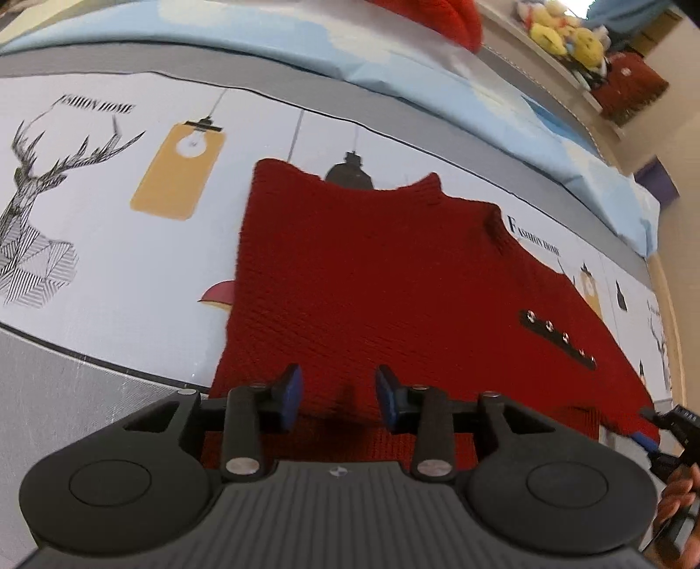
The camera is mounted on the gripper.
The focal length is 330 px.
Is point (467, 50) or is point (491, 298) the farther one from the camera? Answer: Point (467, 50)
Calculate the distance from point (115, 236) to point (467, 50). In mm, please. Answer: About 663 mm
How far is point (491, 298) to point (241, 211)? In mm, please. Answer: About 254 mm
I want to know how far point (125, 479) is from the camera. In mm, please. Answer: About 48 mm
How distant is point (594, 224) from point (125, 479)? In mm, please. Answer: About 814 mm
